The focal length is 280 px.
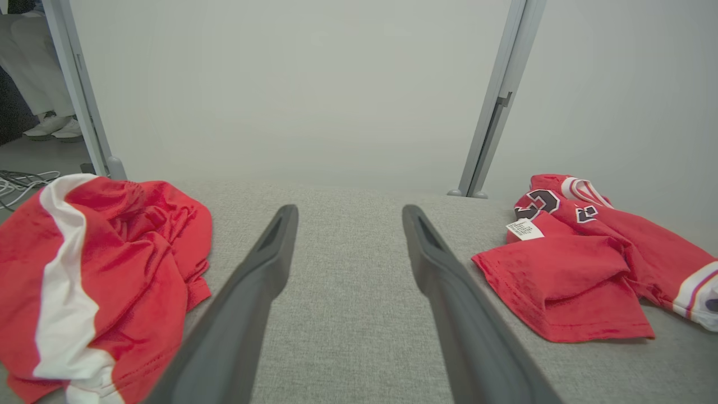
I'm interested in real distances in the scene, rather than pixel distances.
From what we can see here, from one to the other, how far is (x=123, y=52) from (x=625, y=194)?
1327 millimetres

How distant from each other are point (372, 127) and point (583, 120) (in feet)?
1.67

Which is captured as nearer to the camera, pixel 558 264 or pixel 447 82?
pixel 558 264

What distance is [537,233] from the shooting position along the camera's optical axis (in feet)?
0.94

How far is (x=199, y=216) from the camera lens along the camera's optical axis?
0.32 meters

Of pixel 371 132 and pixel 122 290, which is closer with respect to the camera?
pixel 122 290

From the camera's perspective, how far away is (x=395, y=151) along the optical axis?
0.71 m

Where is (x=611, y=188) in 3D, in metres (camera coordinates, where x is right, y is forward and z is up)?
(0.685, 0.727, 0.013)

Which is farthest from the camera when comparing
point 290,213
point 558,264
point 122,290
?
point 558,264

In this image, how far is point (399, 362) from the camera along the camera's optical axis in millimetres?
192

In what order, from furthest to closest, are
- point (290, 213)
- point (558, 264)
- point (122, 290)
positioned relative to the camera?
1. point (558, 264)
2. point (122, 290)
3. point (290, 213)

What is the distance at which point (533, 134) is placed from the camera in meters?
0.67

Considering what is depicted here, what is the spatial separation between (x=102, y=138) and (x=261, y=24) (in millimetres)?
549

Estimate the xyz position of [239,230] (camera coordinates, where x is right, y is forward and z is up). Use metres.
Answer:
(-0.135, 0.310, -0.042)

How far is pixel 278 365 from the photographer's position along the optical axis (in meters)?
0.18

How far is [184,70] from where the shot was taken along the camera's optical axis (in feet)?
2.07

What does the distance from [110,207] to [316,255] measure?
189 mm

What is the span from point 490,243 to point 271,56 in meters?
0.58

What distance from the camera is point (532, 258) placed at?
9.98 inches

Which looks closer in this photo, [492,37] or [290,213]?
[290,213]

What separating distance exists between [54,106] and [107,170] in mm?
897

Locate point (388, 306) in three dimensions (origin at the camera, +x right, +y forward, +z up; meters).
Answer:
(0.025, 0.233, -0.096)

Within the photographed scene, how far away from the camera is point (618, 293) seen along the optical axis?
239mm
